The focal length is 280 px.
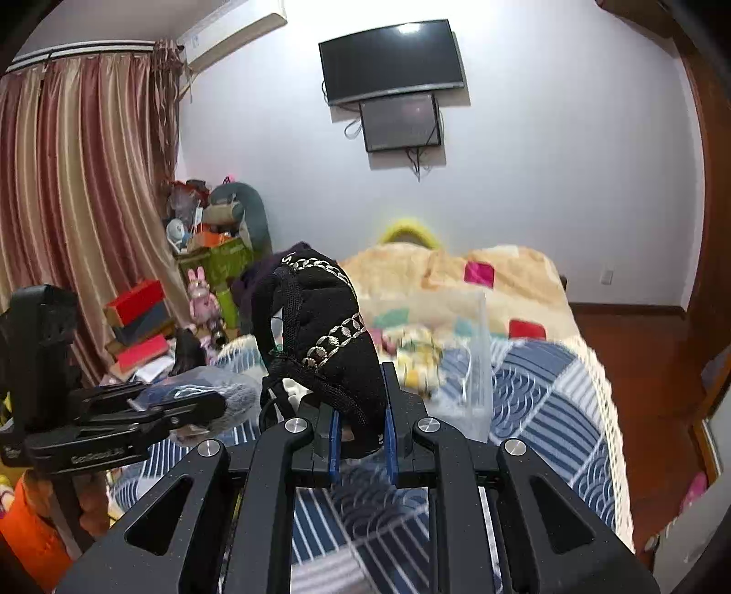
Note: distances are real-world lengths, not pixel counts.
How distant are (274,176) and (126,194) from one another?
104.1cm

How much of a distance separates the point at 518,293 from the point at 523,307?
0.069 metres

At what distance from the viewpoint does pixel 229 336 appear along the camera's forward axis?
39.97 inches

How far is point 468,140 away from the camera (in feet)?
3.935

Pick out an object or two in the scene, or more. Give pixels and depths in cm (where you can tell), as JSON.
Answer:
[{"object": "beige patchwork blanket", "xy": [457, 274], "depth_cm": 71.9}, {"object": "bin", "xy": [475, 366]}]

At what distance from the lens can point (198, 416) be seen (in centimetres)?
14.6

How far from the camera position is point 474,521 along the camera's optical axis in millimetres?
42

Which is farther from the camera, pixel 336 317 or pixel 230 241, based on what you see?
pixel 230 241

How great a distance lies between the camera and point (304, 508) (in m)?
0.189

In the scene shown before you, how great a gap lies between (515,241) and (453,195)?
0.433 metres

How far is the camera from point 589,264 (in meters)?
1.238

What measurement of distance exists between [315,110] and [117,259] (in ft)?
5.072

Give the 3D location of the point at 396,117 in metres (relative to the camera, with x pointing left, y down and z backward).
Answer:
(-0.200, -0.942, -1.193)

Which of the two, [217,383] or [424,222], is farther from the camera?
[424,222]

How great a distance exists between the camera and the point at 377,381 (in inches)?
3.50

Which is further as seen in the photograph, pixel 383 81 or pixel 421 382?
pixel 383 81

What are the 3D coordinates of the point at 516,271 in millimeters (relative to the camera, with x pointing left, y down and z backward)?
(-435, -88, -685)

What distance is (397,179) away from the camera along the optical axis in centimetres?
142.9
